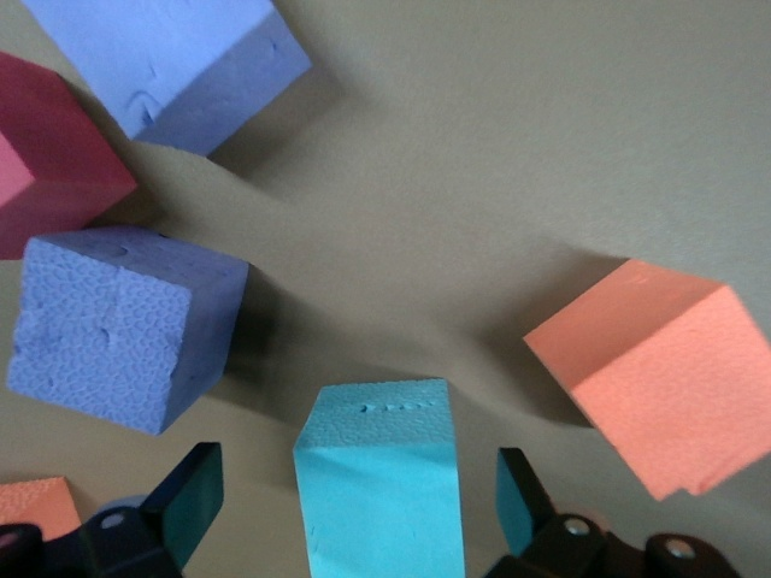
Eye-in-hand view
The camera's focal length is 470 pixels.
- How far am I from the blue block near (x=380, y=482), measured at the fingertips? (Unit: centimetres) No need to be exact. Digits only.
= 1
